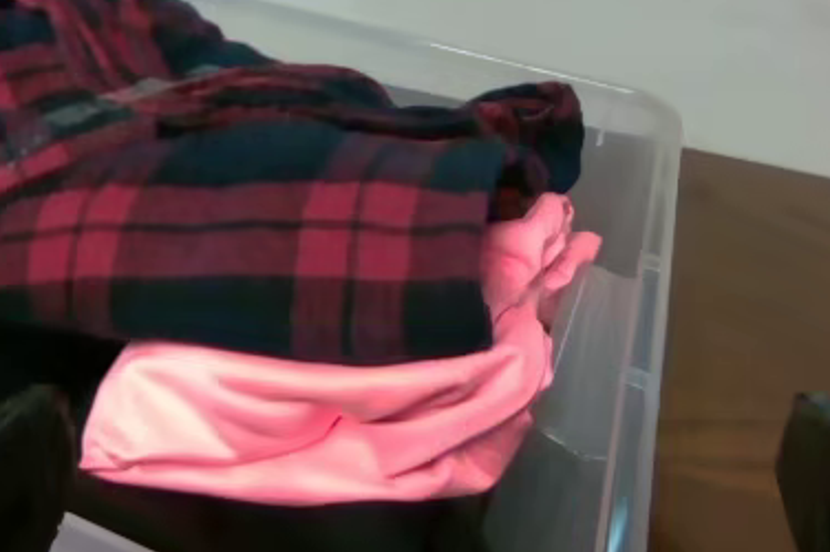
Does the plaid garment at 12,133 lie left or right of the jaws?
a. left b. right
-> a. left
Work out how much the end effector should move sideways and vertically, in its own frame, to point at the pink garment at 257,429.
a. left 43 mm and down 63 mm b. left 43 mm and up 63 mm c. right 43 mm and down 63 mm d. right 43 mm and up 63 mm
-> a. left 43 mm and down 63 mm
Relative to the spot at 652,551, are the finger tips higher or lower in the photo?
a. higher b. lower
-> a. higher
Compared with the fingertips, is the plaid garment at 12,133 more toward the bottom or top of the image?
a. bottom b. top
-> b. top
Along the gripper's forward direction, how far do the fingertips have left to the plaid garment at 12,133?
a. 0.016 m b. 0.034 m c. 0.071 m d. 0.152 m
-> d. 0.152 m
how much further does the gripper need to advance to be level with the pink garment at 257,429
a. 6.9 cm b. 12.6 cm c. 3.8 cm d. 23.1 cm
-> a. 6.9 cm
